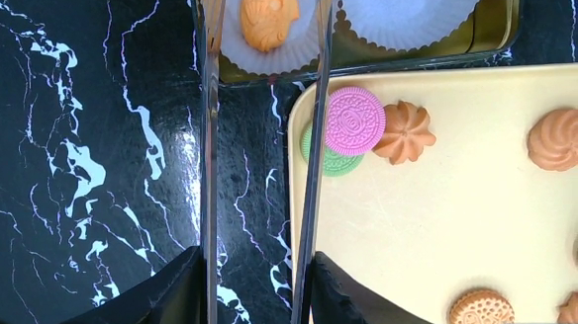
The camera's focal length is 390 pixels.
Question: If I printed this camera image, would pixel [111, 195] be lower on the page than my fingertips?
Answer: No.

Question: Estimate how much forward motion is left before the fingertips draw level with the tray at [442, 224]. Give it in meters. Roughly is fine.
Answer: 0.10

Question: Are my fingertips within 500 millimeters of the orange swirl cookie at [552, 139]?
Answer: Yes.

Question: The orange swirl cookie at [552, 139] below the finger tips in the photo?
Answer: No.

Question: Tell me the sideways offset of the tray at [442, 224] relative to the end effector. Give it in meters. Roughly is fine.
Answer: 0.14 to the right

